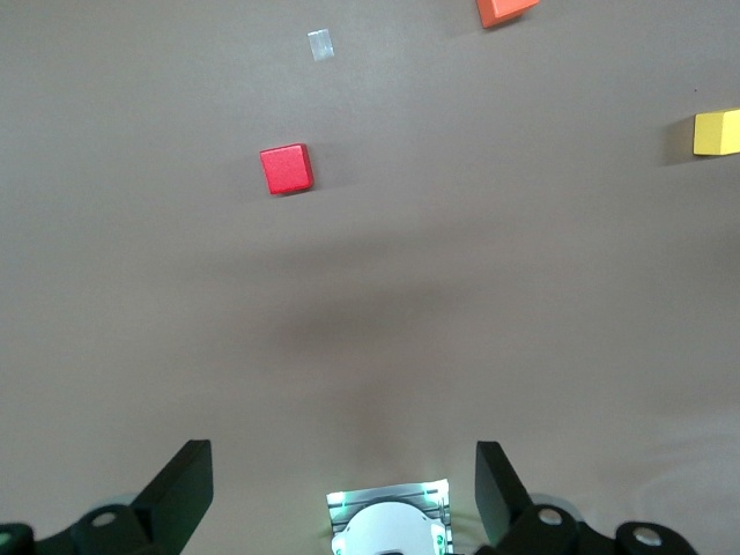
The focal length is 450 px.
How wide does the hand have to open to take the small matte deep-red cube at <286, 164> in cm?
5.3
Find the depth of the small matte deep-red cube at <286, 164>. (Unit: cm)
50.9
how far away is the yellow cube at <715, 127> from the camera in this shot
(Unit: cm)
53.8
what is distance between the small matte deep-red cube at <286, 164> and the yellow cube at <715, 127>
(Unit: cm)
51.7
